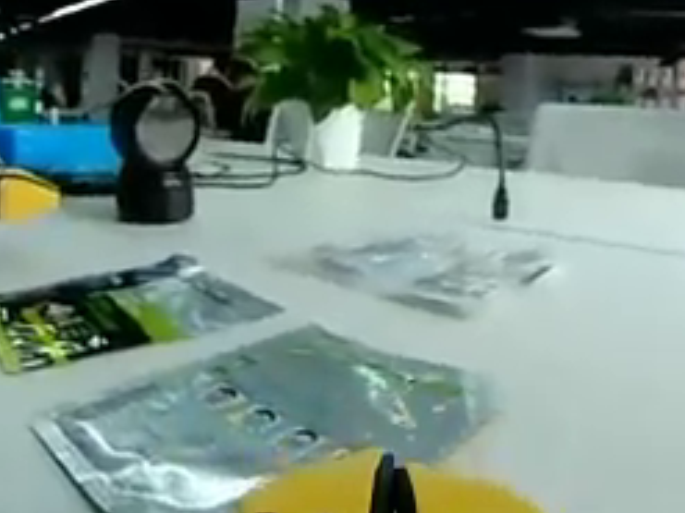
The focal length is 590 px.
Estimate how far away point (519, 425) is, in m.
0.203
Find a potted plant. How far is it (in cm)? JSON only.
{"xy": [331, 76], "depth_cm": 103.8}
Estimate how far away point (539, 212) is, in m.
0.699
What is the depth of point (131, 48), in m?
5.258
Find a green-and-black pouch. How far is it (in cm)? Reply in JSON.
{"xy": [128, 311], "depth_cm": 27.9}
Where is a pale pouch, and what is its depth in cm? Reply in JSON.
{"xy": [431, 270], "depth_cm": 39.9}
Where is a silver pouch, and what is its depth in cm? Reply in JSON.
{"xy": [250, 422], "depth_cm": 19.2}
